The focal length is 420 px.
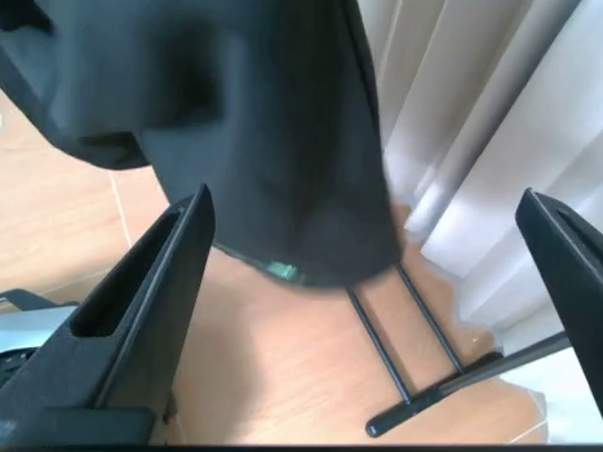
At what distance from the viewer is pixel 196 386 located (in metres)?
1.06

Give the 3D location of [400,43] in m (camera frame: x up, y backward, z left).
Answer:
(0.449, -1.006, -0.245)

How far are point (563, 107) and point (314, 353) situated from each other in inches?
31.67

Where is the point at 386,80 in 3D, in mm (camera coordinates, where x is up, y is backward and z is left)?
(400, -1132, -236)

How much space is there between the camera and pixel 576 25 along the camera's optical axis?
1.774ft

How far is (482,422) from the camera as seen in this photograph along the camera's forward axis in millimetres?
1032

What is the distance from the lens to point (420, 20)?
2.984ft

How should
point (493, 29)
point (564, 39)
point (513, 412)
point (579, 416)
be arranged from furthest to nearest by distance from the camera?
1. point (513, 412)
2. point (579, 416)
3. point (493, 29)
4. point (564, 39)

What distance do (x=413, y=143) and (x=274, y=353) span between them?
2.177ft

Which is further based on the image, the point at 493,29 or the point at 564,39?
the point at 493,29

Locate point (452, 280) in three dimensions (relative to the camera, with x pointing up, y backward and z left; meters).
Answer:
(-0.161, -1.201, -0.445)

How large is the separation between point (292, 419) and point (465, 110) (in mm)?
844

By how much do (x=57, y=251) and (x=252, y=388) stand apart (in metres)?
0.66

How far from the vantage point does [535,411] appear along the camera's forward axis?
1.05 metres

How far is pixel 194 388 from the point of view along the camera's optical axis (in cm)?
106.0

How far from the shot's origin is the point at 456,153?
2.925 ft

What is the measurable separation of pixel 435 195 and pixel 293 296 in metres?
0.47

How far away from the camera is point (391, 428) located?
3.280 ft

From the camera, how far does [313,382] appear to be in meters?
1.07

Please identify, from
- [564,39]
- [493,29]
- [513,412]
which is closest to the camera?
[564,39]

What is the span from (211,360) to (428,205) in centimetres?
69.1

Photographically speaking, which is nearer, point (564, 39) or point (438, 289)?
point (564, 39)
